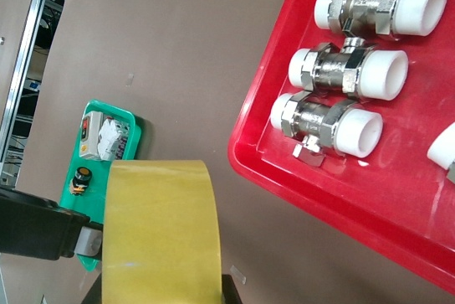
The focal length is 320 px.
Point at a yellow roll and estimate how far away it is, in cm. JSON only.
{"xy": [162, 252], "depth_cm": 11.5}
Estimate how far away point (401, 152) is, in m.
0.286
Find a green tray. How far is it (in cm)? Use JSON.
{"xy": [89, 203], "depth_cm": 75.1}
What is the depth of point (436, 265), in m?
0.236
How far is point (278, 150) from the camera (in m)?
0.385
